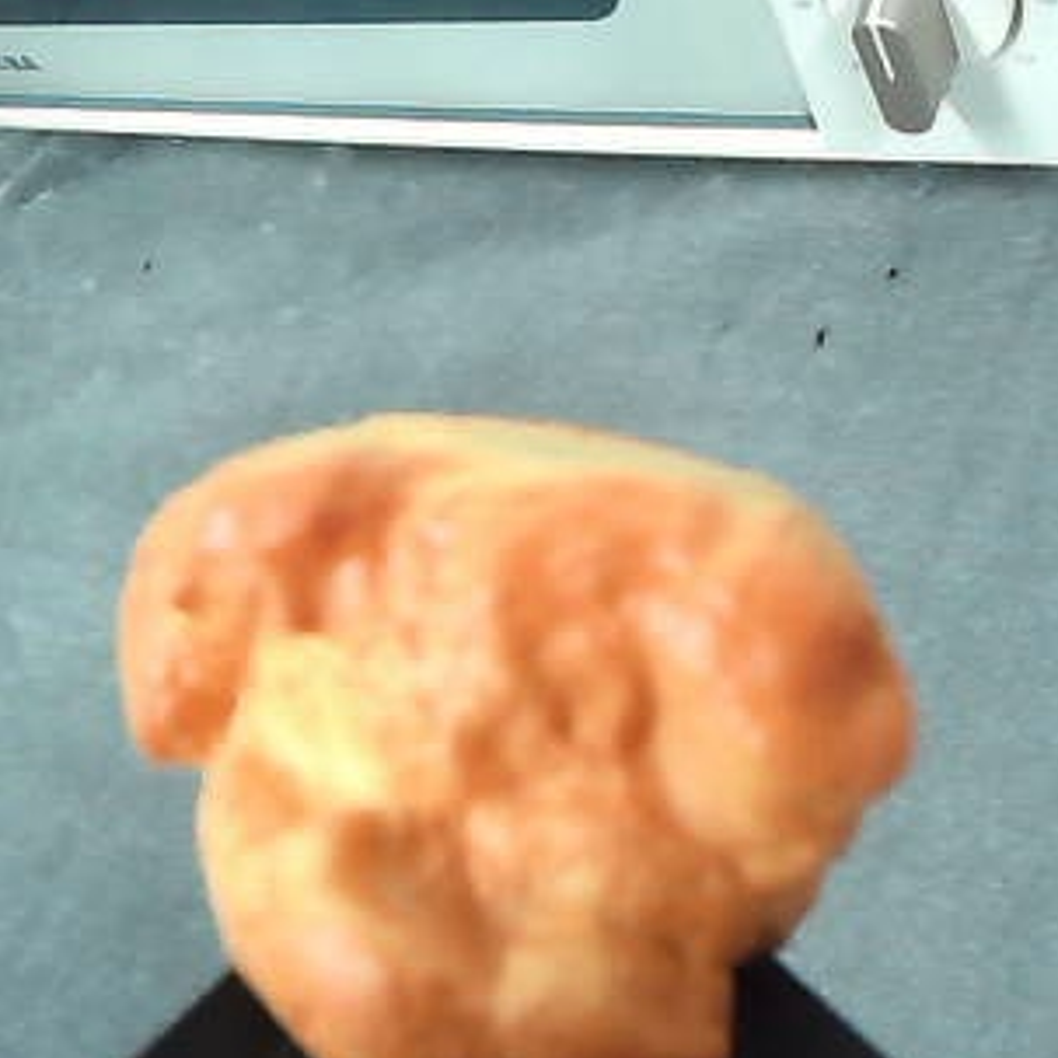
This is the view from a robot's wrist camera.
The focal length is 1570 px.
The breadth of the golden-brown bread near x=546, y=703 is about 4 centimetres.
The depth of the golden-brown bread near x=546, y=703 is 9 centimetres.
